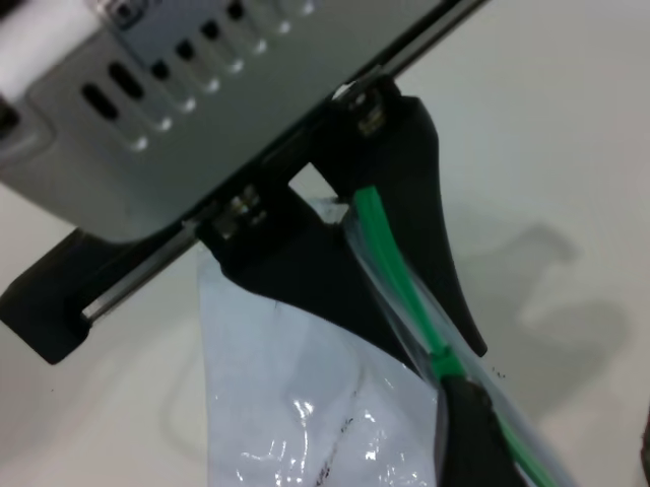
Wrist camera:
Give me the depth of point x=461, y=176.
a. 35cm b. 71cm c. 17cm
a
Point x=594, y=424: more than 13cm from the lens or not?
a. Yes b. No
a
The green strip at x=371, y=208 vs point x=539, y=107: is the first one farther from the camera?
a. Yes b. No
b
Given point x=330, y=432 and point x=79, y=426, return the one farther from the camera.
a. point x=330, y=432 b. point x=79, y=426
b
Give me the depth of point x=444, y=133.
a. 37cm b. 66cm
a
At what distance from the camera does point x=390, y=148 appear?
a. 3cm b. 13cm c. 7cm d. 2cm
b
